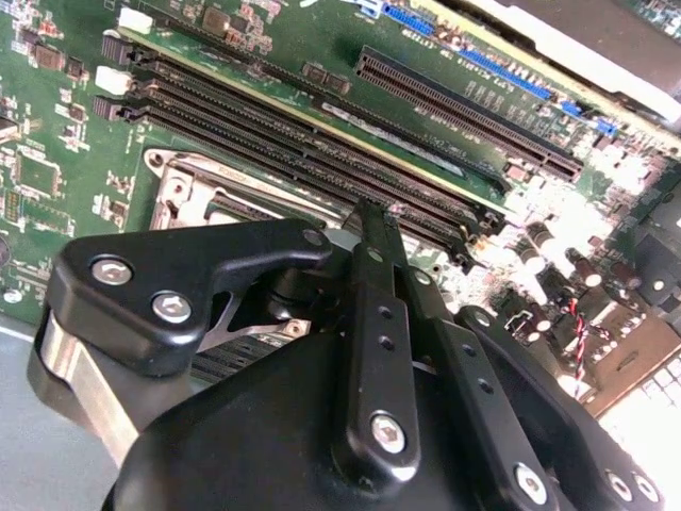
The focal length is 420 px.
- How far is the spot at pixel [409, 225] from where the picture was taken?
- 17.0 centimetres
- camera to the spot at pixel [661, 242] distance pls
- 16.3 centimetres
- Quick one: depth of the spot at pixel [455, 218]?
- 16.8 centimetres
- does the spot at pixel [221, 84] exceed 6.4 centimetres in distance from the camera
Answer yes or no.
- yes
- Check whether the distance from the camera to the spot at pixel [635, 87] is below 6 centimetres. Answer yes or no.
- no
